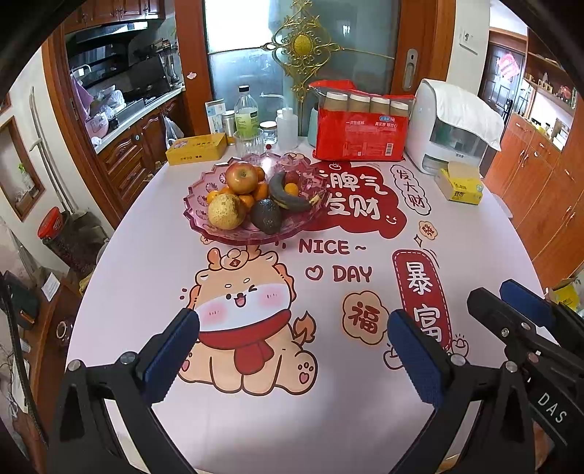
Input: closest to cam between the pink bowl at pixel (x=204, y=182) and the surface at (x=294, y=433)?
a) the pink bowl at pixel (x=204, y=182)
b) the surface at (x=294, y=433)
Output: b) the surface at (x=294, y=433)
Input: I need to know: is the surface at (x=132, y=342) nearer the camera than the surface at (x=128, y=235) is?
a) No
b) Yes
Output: b) Yes
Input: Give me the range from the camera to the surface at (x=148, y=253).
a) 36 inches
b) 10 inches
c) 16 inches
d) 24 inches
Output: c) 16 inches
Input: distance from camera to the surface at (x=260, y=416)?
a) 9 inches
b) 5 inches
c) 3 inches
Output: a) 9 inches
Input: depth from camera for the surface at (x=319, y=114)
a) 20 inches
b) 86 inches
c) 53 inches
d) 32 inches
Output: a) 20 inches
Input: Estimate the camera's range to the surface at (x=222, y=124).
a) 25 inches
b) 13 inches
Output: a) 25 inches
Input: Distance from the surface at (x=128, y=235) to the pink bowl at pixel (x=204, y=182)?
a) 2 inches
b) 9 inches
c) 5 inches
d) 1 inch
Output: b) 9 inches
